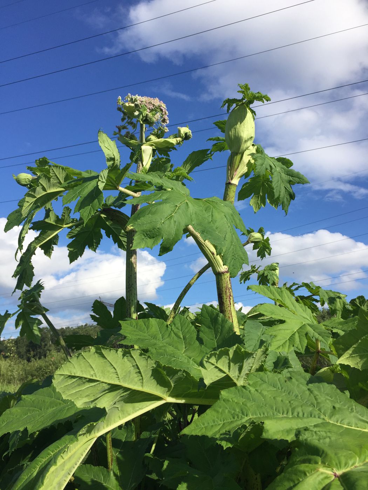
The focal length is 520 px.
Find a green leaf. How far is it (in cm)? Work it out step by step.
Location: (125, 382)
Edges: (55, 373), (217, 393)
Apparent size = √((217 − 55)² + (393 − 373)²) = 163 px
Actual size ≈ 37.8 cm
Distance = focal length × actual size ÷ apparent size = 520 × 37.8 ÷ 163 = 120.6 cm
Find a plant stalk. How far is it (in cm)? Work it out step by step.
Location: (132, 253)
Edges: (129, 316), (140, 122)
Apparent size = √((140 − 129)² + (316 − 122)²) = 194 px
Actual size ≈ 71.8 cm
Distance = focal length × actual size ÷ apparent size = 520 × 71.8 ÷ 194 = 192.5 cm
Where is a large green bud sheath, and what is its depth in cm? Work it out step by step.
Location: (239, 129)
Edges: (237, 153), (242, 104)
Apparent size = √((242 − 237)² + (153 − 104)²) = 49 px
Actual size ≈ 17.6 cm
Distance = focal length × actual size ÷ apparent size = 520 × 17.6 ÷ 49 = 186.8 cm
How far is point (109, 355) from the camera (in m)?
1.190
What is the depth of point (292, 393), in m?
1.107
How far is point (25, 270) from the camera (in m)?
2.162
